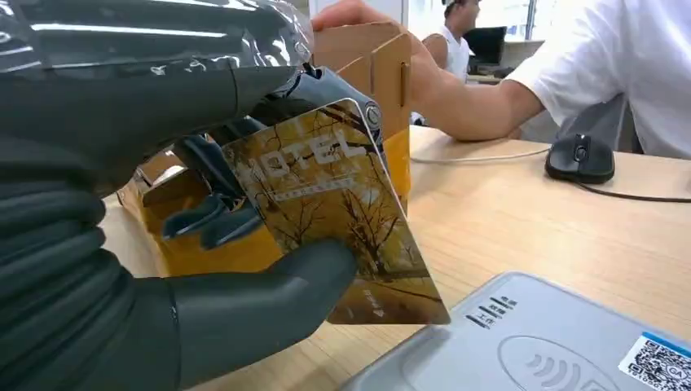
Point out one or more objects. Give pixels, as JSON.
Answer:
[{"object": "card", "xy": [335, 212]}, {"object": "sensor", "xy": [537, 342]}]

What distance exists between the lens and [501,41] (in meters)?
2.369
